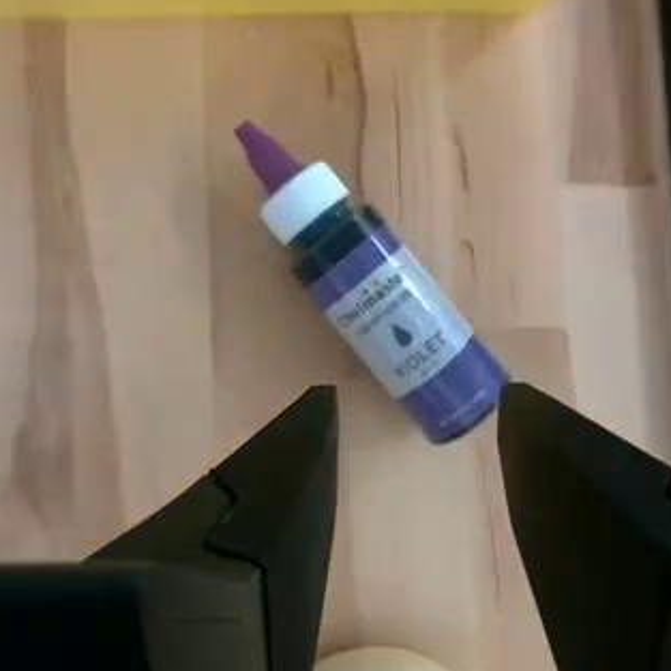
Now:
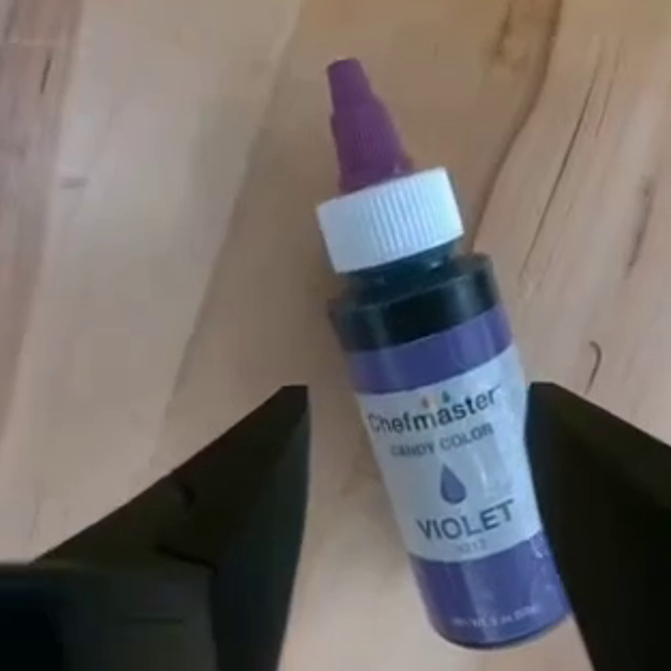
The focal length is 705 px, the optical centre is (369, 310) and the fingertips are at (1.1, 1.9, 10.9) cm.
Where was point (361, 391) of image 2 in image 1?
[326, 307]
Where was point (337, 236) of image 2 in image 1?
[276, 222]
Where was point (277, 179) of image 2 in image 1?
[229, 212]
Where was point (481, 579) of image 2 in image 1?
[445, 384]
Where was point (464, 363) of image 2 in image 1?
[377, 259]
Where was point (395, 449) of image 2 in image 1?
[360, 330]
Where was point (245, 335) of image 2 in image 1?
[249, 317]
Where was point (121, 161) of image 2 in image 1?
[130, 238]
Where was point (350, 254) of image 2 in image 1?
[287, 228]
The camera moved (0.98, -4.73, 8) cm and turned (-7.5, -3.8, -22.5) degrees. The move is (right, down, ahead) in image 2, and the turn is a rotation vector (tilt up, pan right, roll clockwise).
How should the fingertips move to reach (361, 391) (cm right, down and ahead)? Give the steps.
Same point in image 1: (326, 307)
Lens distortion: small
With the camera's turn undone = (326, 307) rotated by (7.5, 3.8, 22.5) degrees = (394, 209)
Shift in y = 209 − 391 = -182 px
Pixels from centre = 209 − 310 = -101 px
Depth = (focal length × move down − pixels from centre × move ahead) ÷ shift = (705 × (-4.73) − (-101) × 8) ÷ (-182) = (-3334.65 − (-808)) ÷ (-182) = -2526.65 ÷ (-182) = 13.9 cm
Right of the camera = (x − centre x) × depth ÷ focal length = (361 − 369) × 13.9 ÷ 705 = -0.2 cm
Down from the camera = (y − centre y) × depth ÷ focal length = (391 − 310) × 13.9 ÷ 705 = 1.6 cm
From the fingertips = (right, down, depth) − fingertips = (-0.2, 1.6, 13.9) − (1.1, 1.9, 10.9) = (-1.3, -0.3, 3.0) cm
Would closing now pinch that exact spot? no
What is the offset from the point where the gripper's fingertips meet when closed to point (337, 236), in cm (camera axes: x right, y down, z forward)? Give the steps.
Same point in image 1: (276, 222)
Lens distortion: small
With the camera's turn undone = (276, 222) rotated by (7.5, 3.8, 22.5) degrees = (380, 108)
Shift in y = 108 − 236 = -128 px
Pixels from centre = 108 − 310 = -202 px
Depth = (focal length × move down − pixels from centre × move ahead) ÷ shift = (705 × (-4.73) − (-202) × 8) ÷ (-128) = (-3334.65 − (-1616)) ÷ (-128) = -1718.65 ÷ (-128) = 13.4 cm
Right of the camera = (x − centre x) × depth ÷ focal length = (337 − 369) × 13.4 ÷ 705 = -0.6 cm
Down from the camera = (y − centre y) × depth ÷ focal length = (236 − 310) × 13.4 ÷ 705 = -1.4 cm
From the fingertips = (right, down, depth) − fingertips = (-0.6, -1.4, 13.4) − (1.1, 1.9, 10.9) = (-1.7, -3.3, 2.5) cm
Would closing now pinch that exact spot? no
